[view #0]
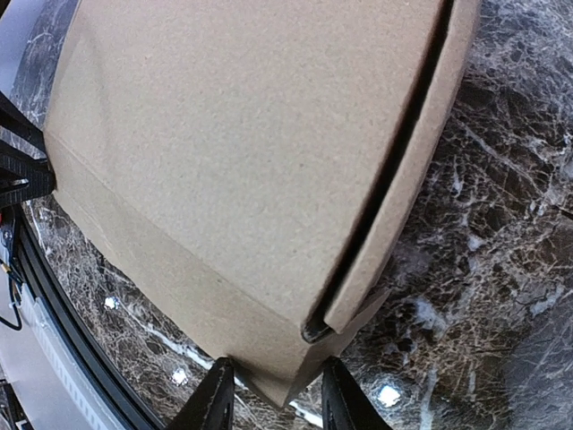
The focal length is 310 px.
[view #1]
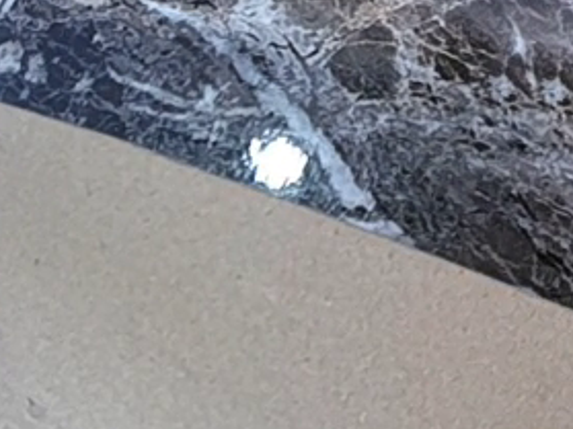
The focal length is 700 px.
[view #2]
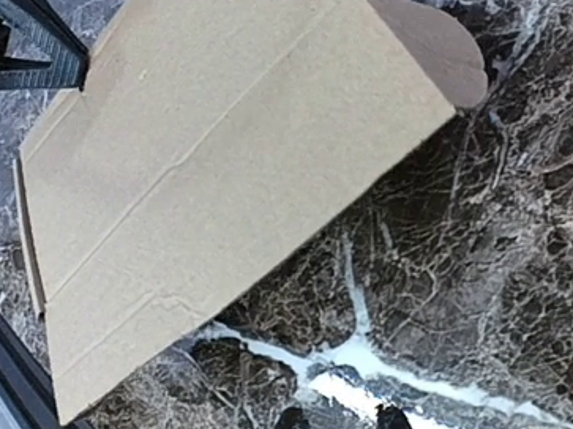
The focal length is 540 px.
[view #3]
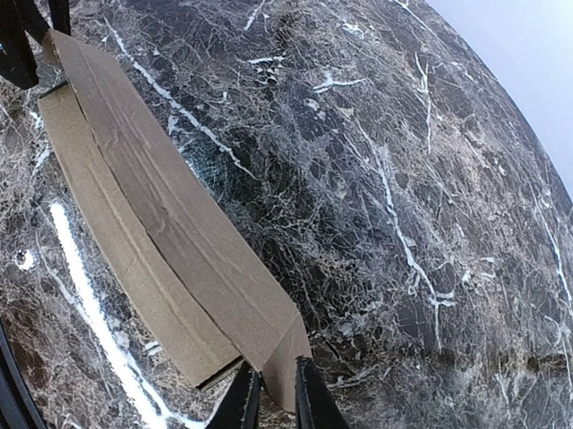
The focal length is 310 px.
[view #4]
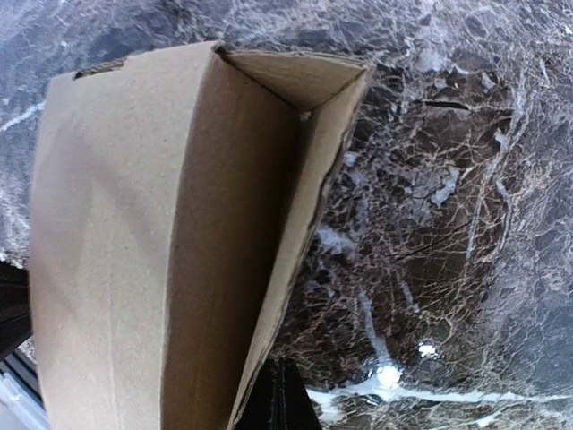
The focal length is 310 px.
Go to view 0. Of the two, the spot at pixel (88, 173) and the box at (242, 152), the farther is the spot at pixel (88, 173).
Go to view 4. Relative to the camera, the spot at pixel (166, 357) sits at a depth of 73 mm.
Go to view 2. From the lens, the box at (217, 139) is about 158 mm away.
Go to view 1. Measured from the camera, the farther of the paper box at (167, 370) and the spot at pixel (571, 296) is the spot at pixel (571, 296).
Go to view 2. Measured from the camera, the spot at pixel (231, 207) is 148 mm away.
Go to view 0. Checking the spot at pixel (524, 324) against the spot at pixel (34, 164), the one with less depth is the spot at pixel (524, 324).
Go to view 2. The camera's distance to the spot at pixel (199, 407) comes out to 229 mm.
